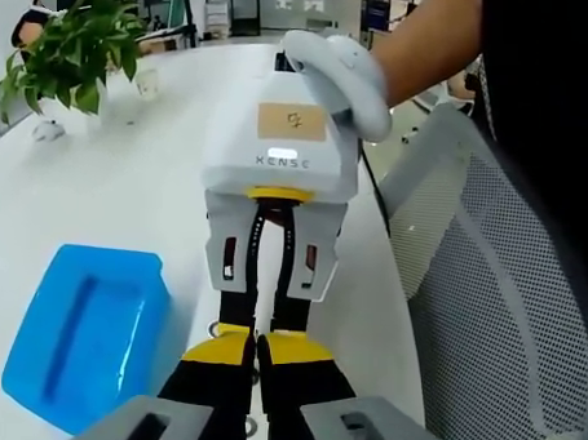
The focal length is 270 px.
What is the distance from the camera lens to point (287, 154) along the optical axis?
0.097 meters

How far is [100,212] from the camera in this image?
31.0 cm

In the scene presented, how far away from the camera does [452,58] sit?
18.6 cm

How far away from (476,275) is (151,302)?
30.7cm

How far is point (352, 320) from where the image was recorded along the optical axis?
238 mm

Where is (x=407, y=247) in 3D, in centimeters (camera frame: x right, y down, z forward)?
(15.3, 3.7, 34.3)

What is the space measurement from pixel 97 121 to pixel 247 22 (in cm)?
596.0

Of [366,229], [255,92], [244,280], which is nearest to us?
[255,92]

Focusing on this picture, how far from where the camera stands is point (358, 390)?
190mm

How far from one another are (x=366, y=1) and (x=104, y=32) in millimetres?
5959

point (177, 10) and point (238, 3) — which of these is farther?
point (238, 3)

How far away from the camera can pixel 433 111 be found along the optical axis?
0.293 metres

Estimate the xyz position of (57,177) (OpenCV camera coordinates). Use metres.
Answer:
(-0.436, -0.077, 0.362)

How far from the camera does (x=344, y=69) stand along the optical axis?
0.322 feet

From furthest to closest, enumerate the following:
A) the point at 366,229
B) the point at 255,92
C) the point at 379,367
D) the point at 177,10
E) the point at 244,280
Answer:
the point at 177,10, the point at 366,229, the point at 379,367, the point at 244,280, the point at 255,92

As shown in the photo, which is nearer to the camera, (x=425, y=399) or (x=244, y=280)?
(x=244, y=280)

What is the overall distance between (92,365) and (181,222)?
0.198m

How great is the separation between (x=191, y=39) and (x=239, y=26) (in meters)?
4.666

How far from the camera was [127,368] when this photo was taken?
0.141 meters

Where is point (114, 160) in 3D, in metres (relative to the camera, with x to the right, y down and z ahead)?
(-0.318, -0.106, 0.402)

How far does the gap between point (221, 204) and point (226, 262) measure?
3.6 cm

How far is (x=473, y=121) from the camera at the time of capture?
249 mm

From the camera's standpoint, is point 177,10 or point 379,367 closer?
point 379,367
